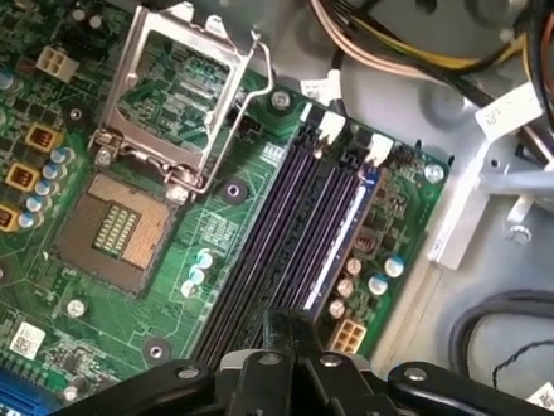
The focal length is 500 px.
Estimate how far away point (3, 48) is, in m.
0.214
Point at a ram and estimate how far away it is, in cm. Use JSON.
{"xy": [344, 227], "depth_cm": 20.0}
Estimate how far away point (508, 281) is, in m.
0.226
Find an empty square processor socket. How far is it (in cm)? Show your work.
Pixel: (121, 227)
Opposite edges: (70, 211), (158, 252)
Size in the image = √((158 − 70)² + (252 − 211)²) = 97 px
Actual size ≈ 4.1 cm
Distance from the camera = focal length × actual size ÷ size in the image = 500 × 4.1 ÷ 97 = 21.1 cm
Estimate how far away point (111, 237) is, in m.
0.210
